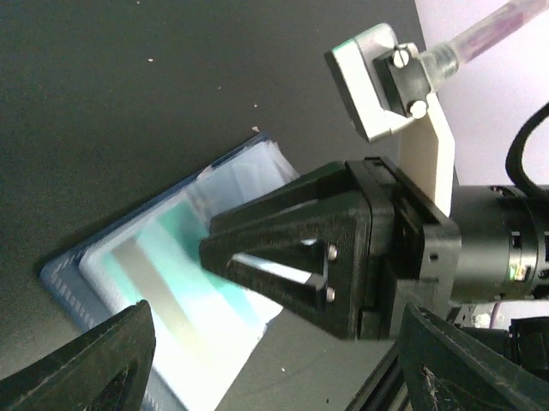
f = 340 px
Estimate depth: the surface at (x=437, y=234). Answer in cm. 11.4 cm, roughly.
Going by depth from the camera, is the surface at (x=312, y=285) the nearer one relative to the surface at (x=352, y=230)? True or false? false
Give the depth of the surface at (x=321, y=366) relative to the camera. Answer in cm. It's about 24.6 cm away.
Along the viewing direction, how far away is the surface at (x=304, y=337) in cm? 23.8 cm.
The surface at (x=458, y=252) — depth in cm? About 11.3 cm.
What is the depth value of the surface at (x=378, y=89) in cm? 12.3 cm or so.
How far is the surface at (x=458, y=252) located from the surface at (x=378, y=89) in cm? That's roughly 6.4 cm.
